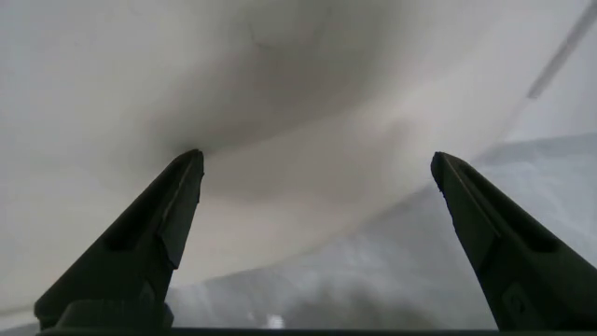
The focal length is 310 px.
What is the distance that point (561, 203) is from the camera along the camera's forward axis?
0.58 m

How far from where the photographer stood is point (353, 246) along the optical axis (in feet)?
2.43

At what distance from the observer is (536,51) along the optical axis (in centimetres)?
24.9

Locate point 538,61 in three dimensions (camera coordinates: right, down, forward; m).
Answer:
(0.205, -0.092, 0.260)

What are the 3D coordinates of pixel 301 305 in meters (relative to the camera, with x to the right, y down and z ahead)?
(0.010, 0.344, 0.772)

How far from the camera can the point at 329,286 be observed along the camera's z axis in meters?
0.75

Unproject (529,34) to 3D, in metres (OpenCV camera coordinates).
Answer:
(0.172, -0.101, 0.227)

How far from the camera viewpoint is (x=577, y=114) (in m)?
0.38

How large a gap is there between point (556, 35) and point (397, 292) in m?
0.58

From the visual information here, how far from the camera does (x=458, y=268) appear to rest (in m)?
0.64

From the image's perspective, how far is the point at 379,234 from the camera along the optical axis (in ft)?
2.36

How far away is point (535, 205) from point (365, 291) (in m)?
0.39

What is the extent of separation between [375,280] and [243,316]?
0.39m

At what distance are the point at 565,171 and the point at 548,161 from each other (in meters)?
0.03

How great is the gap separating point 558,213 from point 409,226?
0.27 m

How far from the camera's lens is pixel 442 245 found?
2.159ft

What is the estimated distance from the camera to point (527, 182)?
1.997 ft
